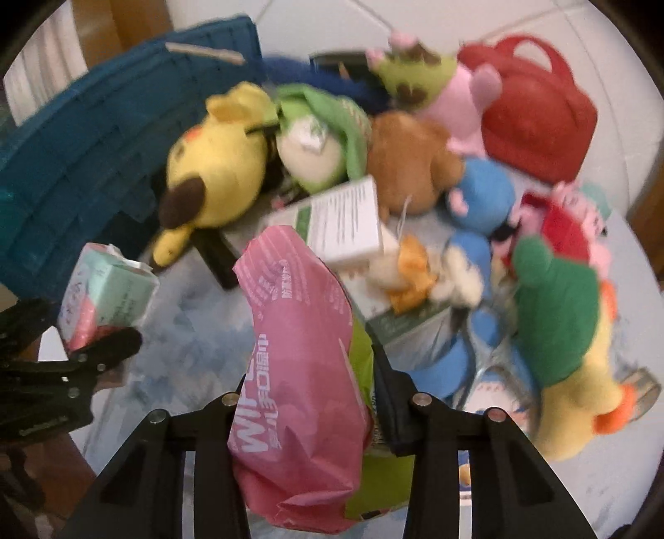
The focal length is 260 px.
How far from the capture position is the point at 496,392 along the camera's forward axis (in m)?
0.181

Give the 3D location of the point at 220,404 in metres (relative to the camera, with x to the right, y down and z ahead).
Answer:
(-0.038, 0.044, 0.078)

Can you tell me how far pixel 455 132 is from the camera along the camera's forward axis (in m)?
0.311

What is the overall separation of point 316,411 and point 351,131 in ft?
0.832

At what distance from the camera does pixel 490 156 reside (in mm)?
385

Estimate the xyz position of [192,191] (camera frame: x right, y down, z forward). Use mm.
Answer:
(-107, -71, 174)

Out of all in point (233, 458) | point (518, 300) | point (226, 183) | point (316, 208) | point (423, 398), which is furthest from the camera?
point (316, 208)

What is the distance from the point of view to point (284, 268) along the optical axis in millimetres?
97

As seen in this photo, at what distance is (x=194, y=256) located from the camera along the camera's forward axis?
1.074 feet

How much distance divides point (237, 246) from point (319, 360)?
0.284 m

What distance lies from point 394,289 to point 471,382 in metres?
0.104

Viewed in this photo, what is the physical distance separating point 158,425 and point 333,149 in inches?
10.83

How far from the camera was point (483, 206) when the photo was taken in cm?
24.0

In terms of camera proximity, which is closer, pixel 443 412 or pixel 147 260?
pixel 443 412

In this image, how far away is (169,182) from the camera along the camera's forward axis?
0.243m

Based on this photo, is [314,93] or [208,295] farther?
[208,295]

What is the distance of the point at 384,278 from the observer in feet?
0.700
